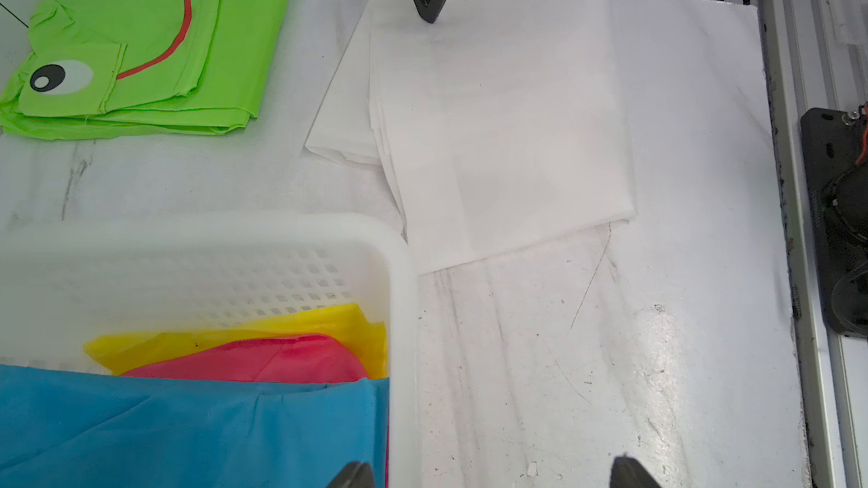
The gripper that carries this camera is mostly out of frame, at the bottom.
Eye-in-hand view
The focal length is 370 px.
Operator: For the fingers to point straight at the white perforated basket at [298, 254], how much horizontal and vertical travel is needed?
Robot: Left 99 mm, up 0 mm.
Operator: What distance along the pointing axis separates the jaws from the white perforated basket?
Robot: 122 mm.
